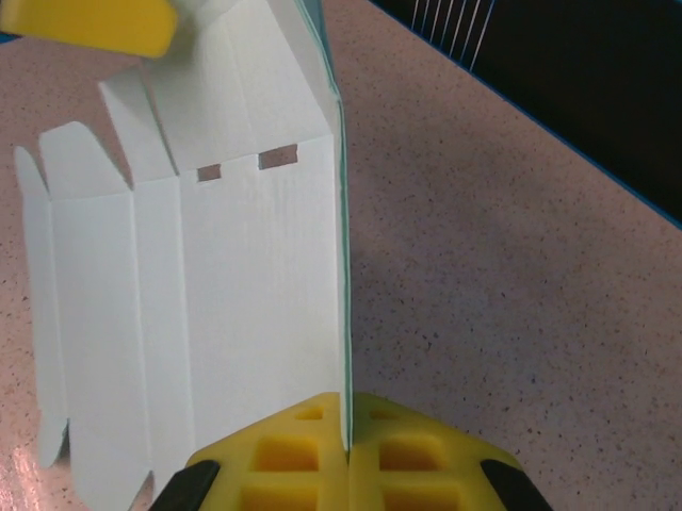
Comparing the surface at <651, 318> with the surface at <364, 438>, the object at greater depth is the surface at <651, 318>.
Comparing the surface at <523, 439> with the surface at <440, 187>, the object at greater depth is the surface at <440, 187>.
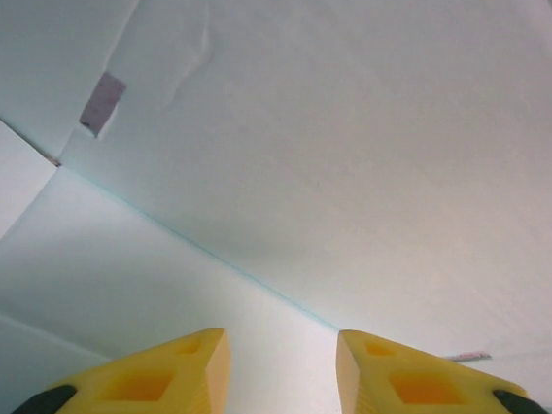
Comparing the surface at <187, 377> with the surface at <121, 256>, the object at greater depth is the surface at <121, 256>.
Comparing the surface at <6, 190> with the surface at <153, 214>, the object at greater depth is the surface at <153, 214>.
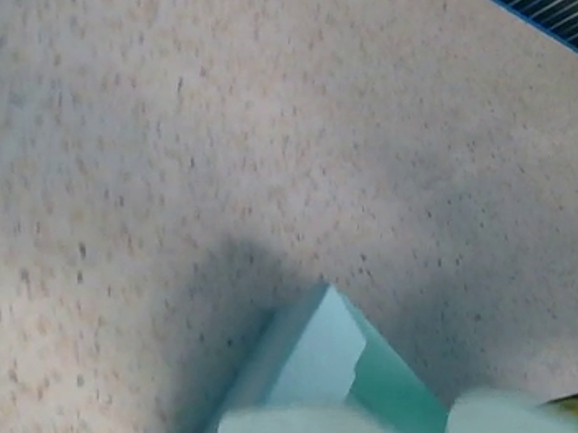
Comparing the surface at <522, 45> with the surface at <506, 320>, the object at greater depth is the surface at <522, 45>.
